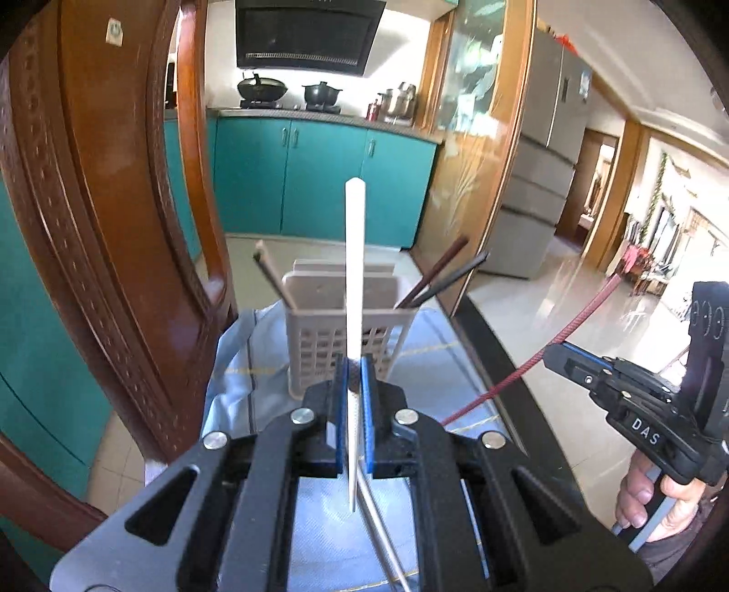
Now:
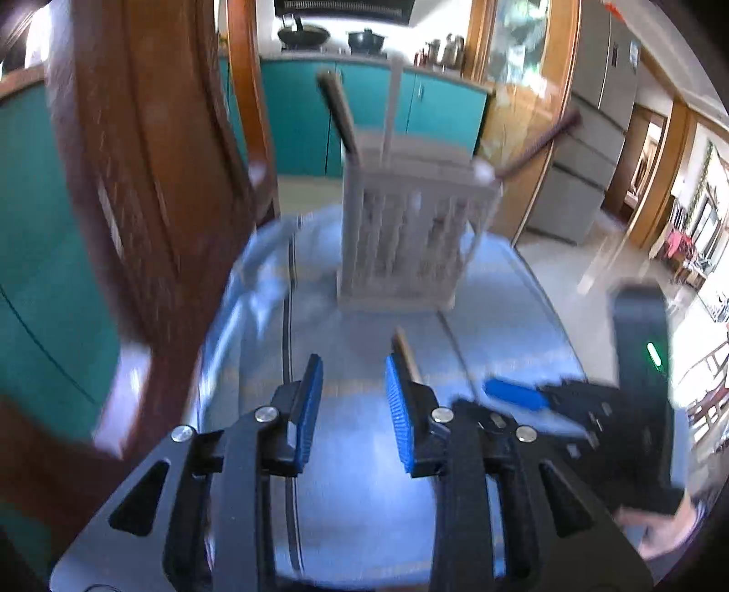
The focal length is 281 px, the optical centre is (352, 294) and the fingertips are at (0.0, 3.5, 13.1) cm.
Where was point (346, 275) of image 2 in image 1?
[294, 379]
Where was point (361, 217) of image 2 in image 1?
[301, 346]
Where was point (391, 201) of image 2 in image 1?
[322, 336]
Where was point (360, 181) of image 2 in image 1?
[297, 323]
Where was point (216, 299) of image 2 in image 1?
[200, 413]
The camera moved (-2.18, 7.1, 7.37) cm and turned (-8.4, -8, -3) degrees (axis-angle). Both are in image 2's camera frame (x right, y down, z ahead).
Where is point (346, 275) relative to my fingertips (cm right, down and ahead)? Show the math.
Match in image 1: (294, 379)
Lens distortion: too large to triangulate
Depth by eye ≈ 26.7 cm
Right of the camera = (x - centre x) * depth / focal length = (346 - 352) * 26.7 / 281 = -0.6 cm
Down from the camera = (y - centre y) * depth / focal length = (275 - 294) * 26.7 / 281 = -1.8 cm
From the fingertips = (right, down, depth) - fingertips = (-0.6, -1.8, 26.7) - (0.0, 3.5, 13.1) = (-0.6, -5.3, 13.6) cm
Between the fingers? no
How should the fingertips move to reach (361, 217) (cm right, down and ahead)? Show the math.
Match in image 1: (301, 346)
Lens distortion: small
With the camera's turn undone = (301, 346) rotated by (8.4, 8, 3) degrees = (340, 302)
Shift in y = 302 - 217 = 85 px
Pixels from centre = 302 - 294 = 8 px
Depth = (focal length * move down - pixels from centre * move ahead) / shift = (281 * 7.1 - 8 * 7.37) / 85 = (1995.1 - 58.96) / 85 = 1936.14 / 85 = 22.8 cm
Right of the camera ≈ 0.8 cm
Down from the camera ≈ -6.4 cm
From the fingertips = (right, down, depth) - fingertips = (0.8, -6.4, 22.8) - (0.0, 3.5, 13.1) = (0.8, -9.9, 9.7) cm
Between the fingers? no
